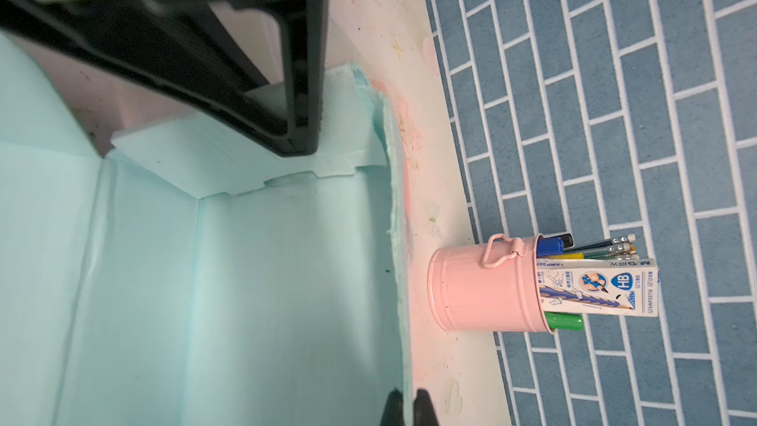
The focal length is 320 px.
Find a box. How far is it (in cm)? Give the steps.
Position in the image: (579, 286)
Endpoints: (596, 313), (597, 259)
Size in the image = √((597 - 596)² + (313 - 259)²) = 54 px
Actual size ≈ 5.2 cm
Distance = focal length × actual size / size in the image = 320 × 5.2 / 54 = 30.8 cm
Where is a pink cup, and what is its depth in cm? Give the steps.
Position in the image: (482, 280)
Endpoints: (428, 282), (535, 282)
Size in the image = 535 - 428 = 107 px
Actual size ≈ 11.2 cm
Distance = focal length × actual size / size in the image = 320 × 11.2 / 107 = 33.5 cm
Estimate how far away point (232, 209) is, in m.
0.15
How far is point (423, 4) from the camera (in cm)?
48.0
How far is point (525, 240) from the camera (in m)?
0.33
